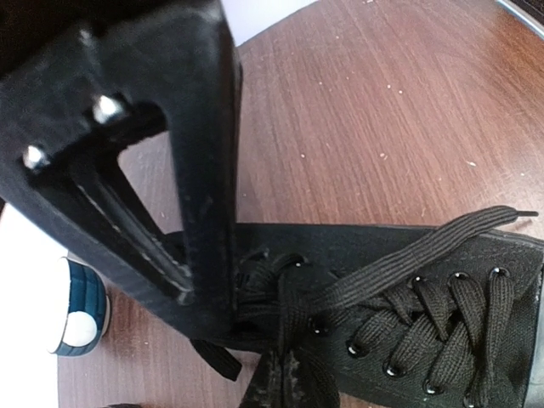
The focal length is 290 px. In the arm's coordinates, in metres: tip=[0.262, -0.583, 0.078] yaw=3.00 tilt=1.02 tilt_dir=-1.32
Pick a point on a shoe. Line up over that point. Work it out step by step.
Shoe: pixel (392, 316)
Where the gripper would land: (344, 355)
Offset right in the picture ≈ 0.036 m
Offset up in the picture ≈ 0.013 m
Picture right, in the arm's axes = (cos(yaw), sin(yaw)) = (cos(3.00), sin(3.00)) = (-0.990, 0.141)
Picture up, in the arm's axes = (-sin(yaw), cos(yaw)) = (-0.141, -0.990)
Move = offset right · picture right + offset up · picture up = 0.036 · (-0.990, 0.141) + 0.013 · (-0.141, -0.990) = (-0.037, -0.008) m
Goal = tip + move = (0.262, -0.583) + (-0.037, -0.008) = (0.225, -0.591) m
Length of the move = √((-0.037)² + (-0.008)²) = 0.038 m
Lined up to begin with (within 0.02 m)? 0.038 ≥ 0.02, so no
